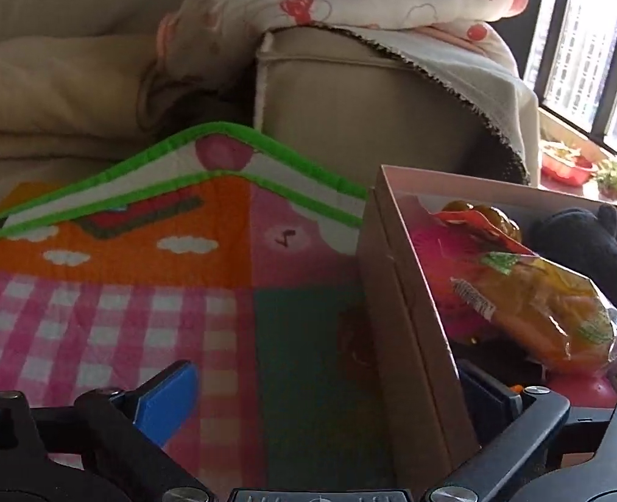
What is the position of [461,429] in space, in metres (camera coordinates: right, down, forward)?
(0.045, 0.052, 0.121)

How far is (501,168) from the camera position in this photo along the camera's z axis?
0.346 metres

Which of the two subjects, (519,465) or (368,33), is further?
(368,33)

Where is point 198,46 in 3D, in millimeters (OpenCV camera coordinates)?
(-109, -201, 409)

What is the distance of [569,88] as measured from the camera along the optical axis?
8.294 feet

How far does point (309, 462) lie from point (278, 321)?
3.45 inches

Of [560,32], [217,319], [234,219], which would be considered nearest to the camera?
[217,319]

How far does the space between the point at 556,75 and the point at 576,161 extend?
93.9 cm

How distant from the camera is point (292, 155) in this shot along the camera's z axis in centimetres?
35.5

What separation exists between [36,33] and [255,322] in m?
0.879

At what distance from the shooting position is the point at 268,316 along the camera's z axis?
0.807 feet

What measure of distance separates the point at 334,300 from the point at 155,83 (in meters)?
0.370

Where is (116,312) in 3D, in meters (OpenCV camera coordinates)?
(-0.104, 0.033, 0.230)

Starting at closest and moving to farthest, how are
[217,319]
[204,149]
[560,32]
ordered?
[217,319], [204,149], [560,32]

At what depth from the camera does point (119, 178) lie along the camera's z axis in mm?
335

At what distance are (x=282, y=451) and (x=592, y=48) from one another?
9.965ft

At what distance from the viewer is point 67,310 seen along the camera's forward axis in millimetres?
224

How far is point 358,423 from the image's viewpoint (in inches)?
7.57

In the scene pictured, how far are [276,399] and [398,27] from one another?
34.9 centimetres

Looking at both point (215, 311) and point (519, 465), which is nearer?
point (519, 465)

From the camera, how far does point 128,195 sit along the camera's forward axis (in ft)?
1.048

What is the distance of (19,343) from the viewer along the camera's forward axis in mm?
196
